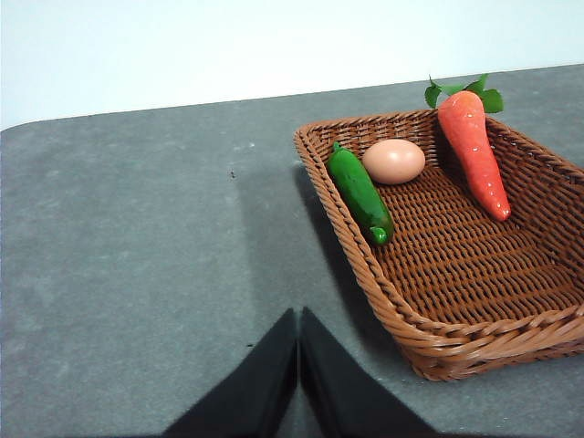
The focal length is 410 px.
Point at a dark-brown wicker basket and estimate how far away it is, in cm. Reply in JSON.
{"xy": [474, 284], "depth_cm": 29.0}
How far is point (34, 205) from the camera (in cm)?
43.9
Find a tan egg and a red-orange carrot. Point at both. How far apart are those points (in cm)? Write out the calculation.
Tan egg: pixel (392, 161), depth ≈ 38.8 cm
Red-orange carrot: pixel (474, 151), depth ≈ 37.6 cm
Gap across the image ≈ 7.1 cm
Depth gap = 38.8 − 37.6 = 1.2 cm
Straight-line distance = √(gap across the image² + depth gap²) = √(7.1² + 1.2²) = 7.2 cm
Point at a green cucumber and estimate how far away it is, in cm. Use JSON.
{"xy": [360, 193], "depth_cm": 34.7}
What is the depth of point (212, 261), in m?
0.346
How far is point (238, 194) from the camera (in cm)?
44.0
